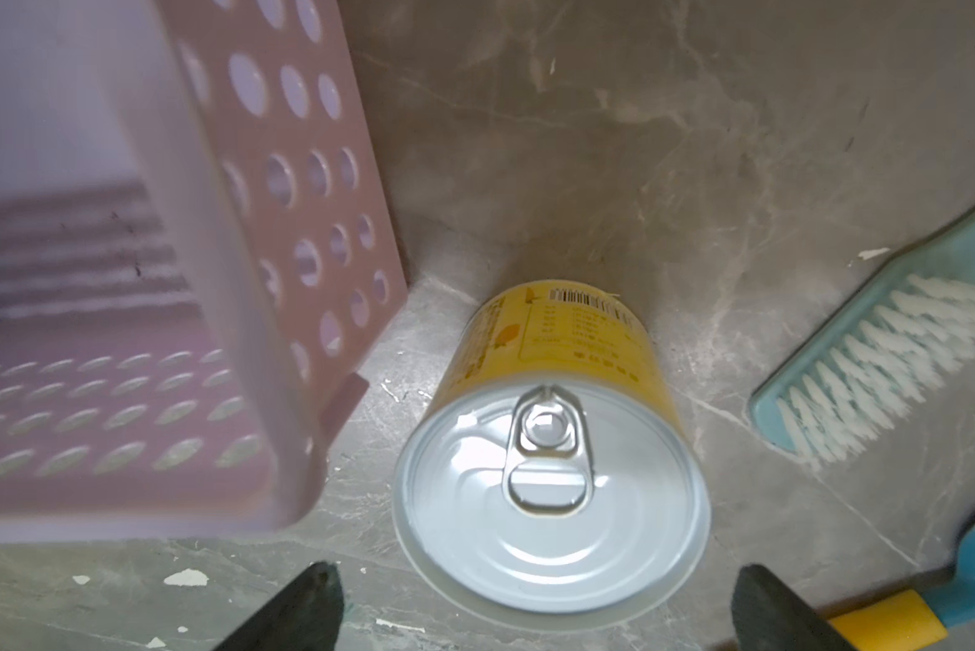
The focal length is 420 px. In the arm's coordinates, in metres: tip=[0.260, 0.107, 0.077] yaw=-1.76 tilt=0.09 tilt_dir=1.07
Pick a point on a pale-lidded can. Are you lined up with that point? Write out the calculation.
Pale-lidded can: pixel (551, 511)
Spot straight below the gripper: (534, 535)
Gap right in the image ≈ 0.005 m
Gap up in the image ≈ 0.008 m
Image right, in the arm's axes = (cos(yaw), sin(yaw)) = (cos(-1.76), sin(-1.76)) = (-0.188, -0.982)
Image up, in the arm's axes = (-sin(yaw), cos(yaw)) = (0.982, -0.188)
Move = gap right × image right + gap up × image up = 0.005 × (-0.188, -0.982) + 0.008 × (0.982, -0.188) = (0.007, -0.006) m
Target = tip + move = (0.260, 0.107) + (0.007, -0.006) = (0.267, 0.101) m
Distance to move = √(0.007² + (-0.006)²) = 0.009 m
Lined up (within 0.02 m)? 0.009 < 0.02, so yes
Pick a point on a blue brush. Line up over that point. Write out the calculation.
Blue brush: pixel (905, 332)
Spot straight below the gripper: (534, 535)
Gap right in the image ≈ 0.109 m
Gap up in the image ≈ 0.035 m
Image right, in the arm's axes = (cos(yaw), sin(yaw)) = (cos(-1.76), sin(-1.76)) = (-0.188, -0.982)
Image up, in the arm's axes = (-sin(yaw), cos(yaw)) = (0.982, -0.188)
Move = gap right × image right + gap up × image up = 0.109 × (-0.188, -0.982) + 0.035 × (0.982, -0.188) = (0.014, -0.114) m
Target = tip + move = (0.260, 0.107) + (0.014, -0.114) = (0.274, -0.007) m
Distance to move = √(0.014² + (-0.114)²) = 0.115 m
Lined up before the move (within 0.02 m)? 0.115 ≥ 0.02, so no
